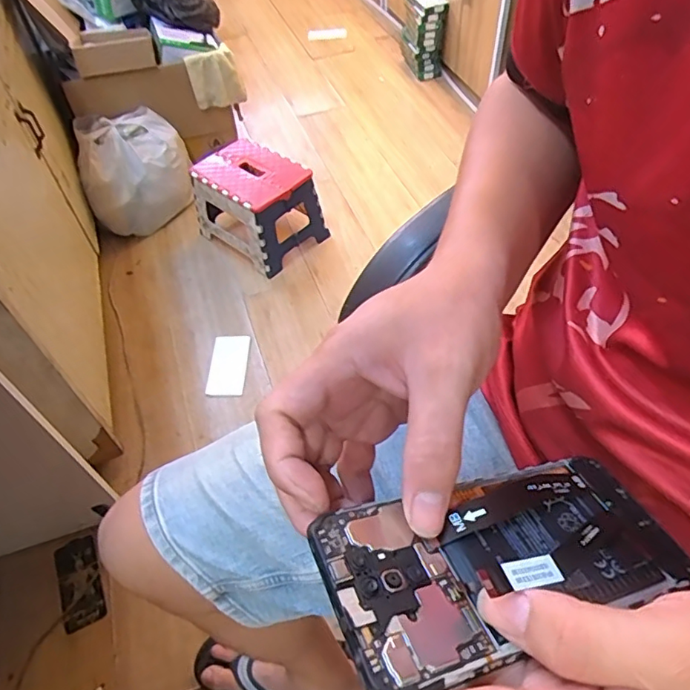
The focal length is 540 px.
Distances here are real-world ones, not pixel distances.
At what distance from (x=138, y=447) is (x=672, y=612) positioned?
108.2 cm

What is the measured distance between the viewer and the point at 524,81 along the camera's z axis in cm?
35.9

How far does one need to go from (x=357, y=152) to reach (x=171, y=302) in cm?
81.3

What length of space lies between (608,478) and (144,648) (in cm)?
87.7

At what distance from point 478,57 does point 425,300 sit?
1.768 meters

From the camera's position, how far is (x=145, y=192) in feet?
4.742

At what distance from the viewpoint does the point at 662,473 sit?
26.2cm

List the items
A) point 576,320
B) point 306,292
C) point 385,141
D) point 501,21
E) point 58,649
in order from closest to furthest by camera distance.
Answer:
1. point 576,320
2. point 58,649
3. point 306,292
4. point 501,21
5. point 385,141

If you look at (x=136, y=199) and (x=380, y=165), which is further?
(x=380, y=165)

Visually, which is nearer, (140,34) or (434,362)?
(434,362)

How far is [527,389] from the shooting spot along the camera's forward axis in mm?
351

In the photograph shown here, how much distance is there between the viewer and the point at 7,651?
2.863 feet

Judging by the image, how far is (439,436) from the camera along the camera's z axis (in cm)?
21.9

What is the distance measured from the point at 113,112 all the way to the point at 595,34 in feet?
5.126

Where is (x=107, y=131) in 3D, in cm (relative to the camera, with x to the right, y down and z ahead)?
(-65.2, -58.7, 147.2)

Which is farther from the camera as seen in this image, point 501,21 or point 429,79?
point 429,79

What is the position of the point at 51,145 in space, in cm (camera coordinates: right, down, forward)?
(-68.7, -46.6, 125.3)

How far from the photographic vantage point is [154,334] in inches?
50.91

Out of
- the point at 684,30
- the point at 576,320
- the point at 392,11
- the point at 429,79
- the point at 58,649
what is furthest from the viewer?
the point at 392,11

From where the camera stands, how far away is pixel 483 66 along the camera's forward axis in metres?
1.707

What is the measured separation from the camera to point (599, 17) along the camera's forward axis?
0.240 meters

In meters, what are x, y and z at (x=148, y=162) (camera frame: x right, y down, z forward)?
(-0.528, -0.492, 1.441)

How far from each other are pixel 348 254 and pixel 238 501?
108.1 cm
